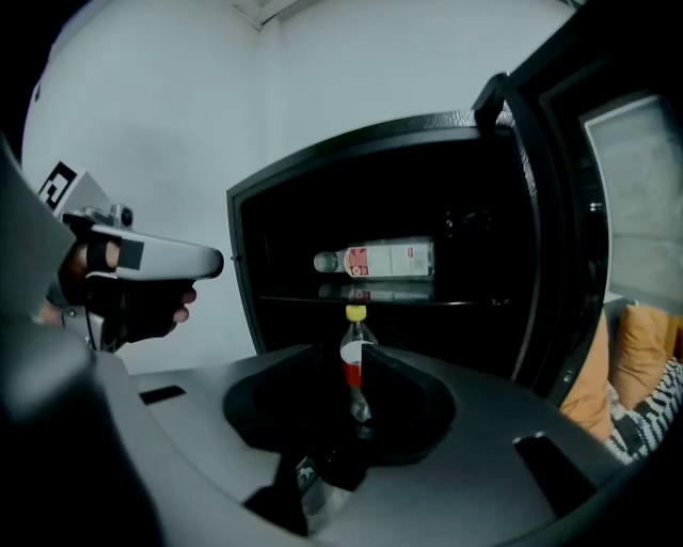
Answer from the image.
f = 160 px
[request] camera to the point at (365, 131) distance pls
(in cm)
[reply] Approx. 12.9 cm
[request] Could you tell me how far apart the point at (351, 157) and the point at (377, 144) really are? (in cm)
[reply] Approx. 2.7 cm
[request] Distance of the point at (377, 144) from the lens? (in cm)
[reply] Approx. 12.8 cm
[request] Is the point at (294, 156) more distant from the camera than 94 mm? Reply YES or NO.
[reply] YES
